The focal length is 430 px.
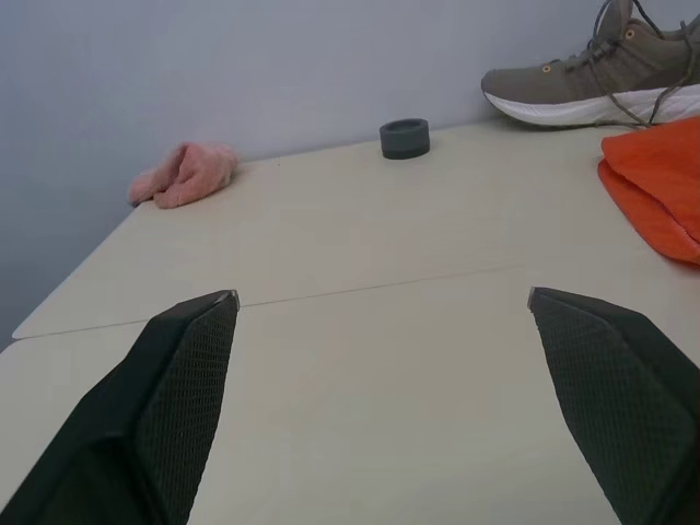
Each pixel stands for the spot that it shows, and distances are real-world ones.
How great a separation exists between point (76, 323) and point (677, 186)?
510 millimetres

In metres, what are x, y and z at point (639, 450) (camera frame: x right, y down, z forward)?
(0.044, 0.029, 0.066)

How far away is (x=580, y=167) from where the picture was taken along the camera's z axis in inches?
17.22

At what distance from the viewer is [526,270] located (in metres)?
0.308

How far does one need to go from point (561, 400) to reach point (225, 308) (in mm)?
75

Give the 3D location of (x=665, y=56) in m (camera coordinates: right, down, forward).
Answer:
(0.339, -0.227, 0.464)

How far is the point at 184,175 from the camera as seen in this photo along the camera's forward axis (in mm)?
552

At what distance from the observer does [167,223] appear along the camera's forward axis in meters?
0.521

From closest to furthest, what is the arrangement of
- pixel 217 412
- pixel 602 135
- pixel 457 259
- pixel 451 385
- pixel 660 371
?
1. pixel 660 371
2. pixel 217 412
3. pixel 451 385
4. pixel 457 259
5. pixel 602 135

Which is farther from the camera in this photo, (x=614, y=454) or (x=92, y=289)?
(x=92, y=289)

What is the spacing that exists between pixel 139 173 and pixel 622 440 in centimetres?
71.6

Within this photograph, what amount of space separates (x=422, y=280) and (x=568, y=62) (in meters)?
0.372

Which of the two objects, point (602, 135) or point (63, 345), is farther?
point (602, 135)

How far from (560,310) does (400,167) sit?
1.503ft

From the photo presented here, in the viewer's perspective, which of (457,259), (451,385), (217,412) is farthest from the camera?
(457,259)

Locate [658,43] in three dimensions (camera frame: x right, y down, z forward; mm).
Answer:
(329, -239, 460)

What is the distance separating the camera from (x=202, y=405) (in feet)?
0.257

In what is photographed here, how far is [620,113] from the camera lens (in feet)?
1.650

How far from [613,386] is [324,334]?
225 mm

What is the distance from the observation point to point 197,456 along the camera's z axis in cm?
7.5

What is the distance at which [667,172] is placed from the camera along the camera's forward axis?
14.33 inches

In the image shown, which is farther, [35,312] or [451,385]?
[35,312]

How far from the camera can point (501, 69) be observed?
56.8 cm
